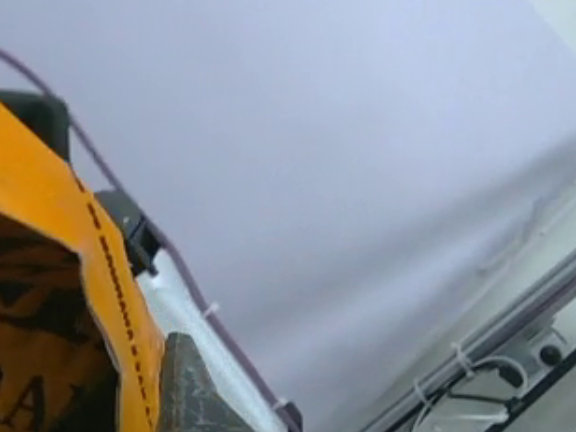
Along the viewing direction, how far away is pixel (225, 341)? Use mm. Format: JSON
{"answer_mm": 582}
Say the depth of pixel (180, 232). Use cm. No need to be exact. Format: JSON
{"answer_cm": 84}
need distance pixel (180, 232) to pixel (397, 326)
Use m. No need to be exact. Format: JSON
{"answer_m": 0.27}
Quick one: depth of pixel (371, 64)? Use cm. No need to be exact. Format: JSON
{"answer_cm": 79}
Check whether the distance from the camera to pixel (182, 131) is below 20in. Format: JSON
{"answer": false}
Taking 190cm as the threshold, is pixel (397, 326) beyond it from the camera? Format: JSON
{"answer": false}
